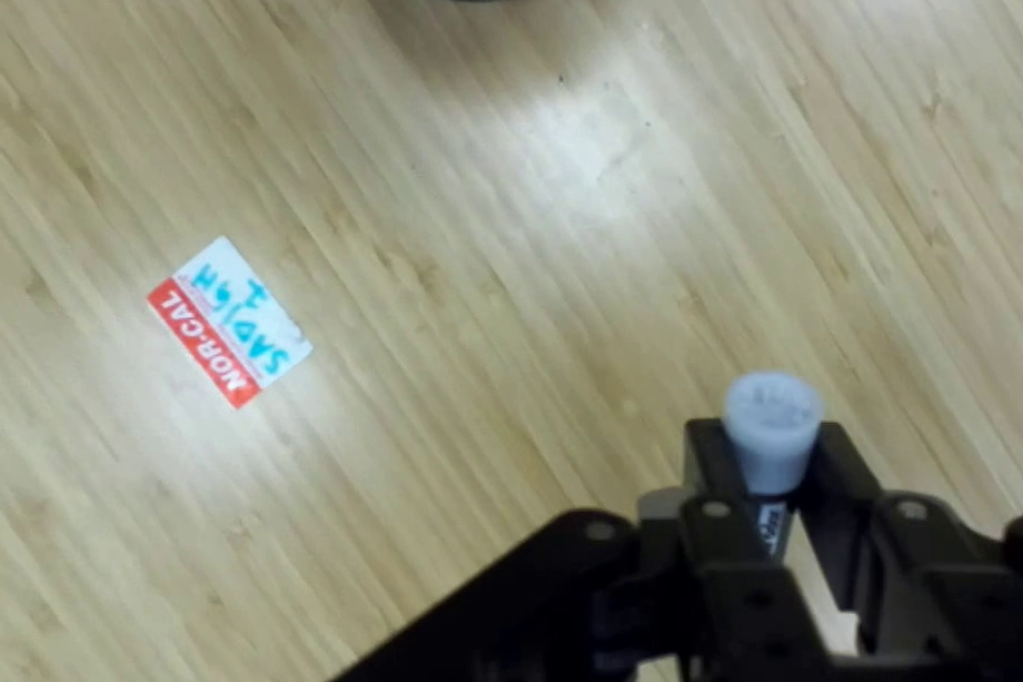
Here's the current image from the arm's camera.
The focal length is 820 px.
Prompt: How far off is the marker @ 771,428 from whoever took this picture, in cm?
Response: 15.7

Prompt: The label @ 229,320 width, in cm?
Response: 5.1

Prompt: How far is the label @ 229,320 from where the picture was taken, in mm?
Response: 290

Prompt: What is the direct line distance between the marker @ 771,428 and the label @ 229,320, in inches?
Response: 8.5

